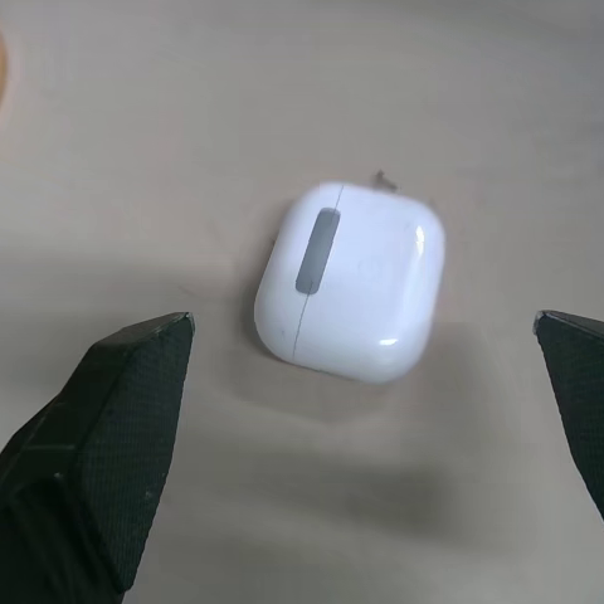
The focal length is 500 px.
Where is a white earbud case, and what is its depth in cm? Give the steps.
Location: (351, 281)
Edges: (328, 373), (374, 187)
Span in the image = √((374 - 328)² + (373 - 187)²) = 192 px
Real span ≈ 5.1 cm
Distance = focal length · real span / span in the image = 500 · 5.1 / 192 = 13.3 cm
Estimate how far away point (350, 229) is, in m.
0.127
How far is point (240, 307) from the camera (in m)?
0.137
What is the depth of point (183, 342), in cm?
9.6
